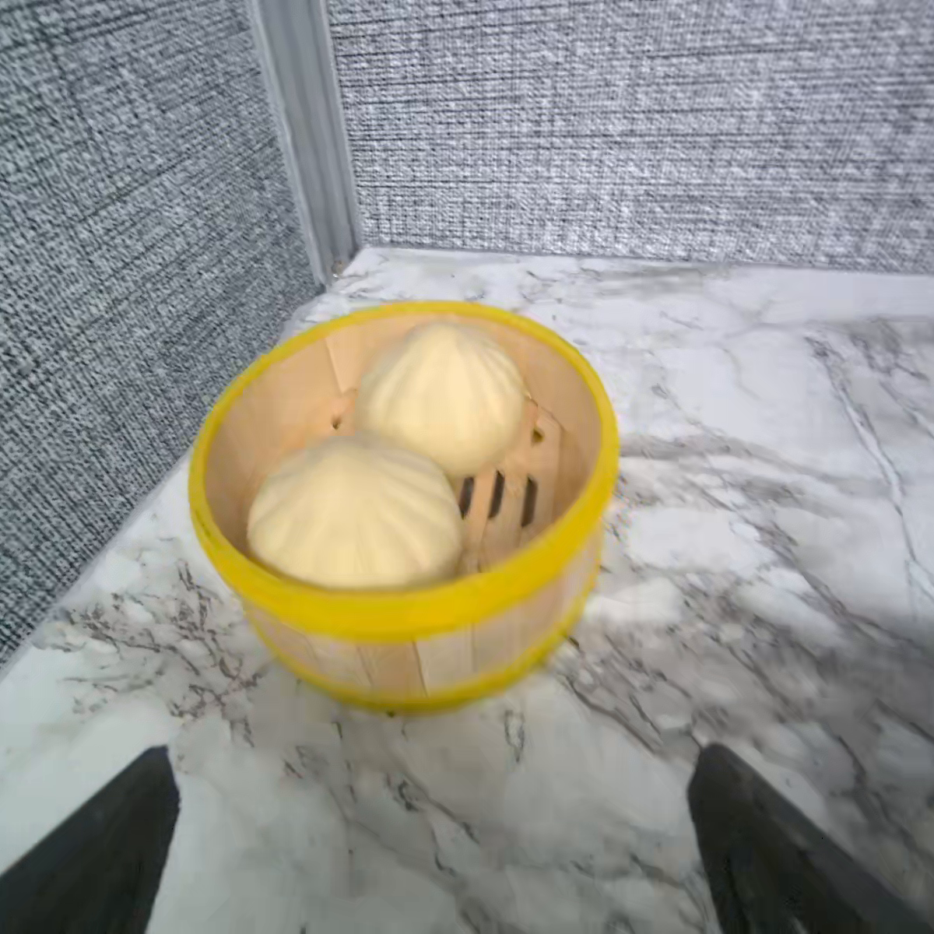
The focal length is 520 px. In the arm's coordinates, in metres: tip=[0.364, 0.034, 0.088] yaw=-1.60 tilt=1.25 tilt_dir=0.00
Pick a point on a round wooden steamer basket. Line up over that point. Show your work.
Round wooden steamer basket: at (409, 638)
Where the gripper would land: (443, 867)
Offset right in the image ≈ -0.005 m
Offset up in the image ≈ 0.041 m
Image right, in the arm's axes = (cos(yaw), sin(yaw)) = (cos(-1.60), sin(-1.60)) = (-0.029, -1.000)
Image up, in the arm's axes = (-sin(yaw), cos(yaw)) = (1.000, -0.029)
Move = offset right × image right + offset up × image up = -0.005 × (-0.029, -1.000) + 0.041 × (1.000, -0.029) = (0.041, 0.004) m
Target = tip + move = (0.364, 0.034) + (0.041, 0.004) = (0.405, 0.038) m
Length of the move = √(0.041² + 0.004²) = 0.041 m
Already lined up (within 0.02 m)? 0.041 ≥ 0.02, so no
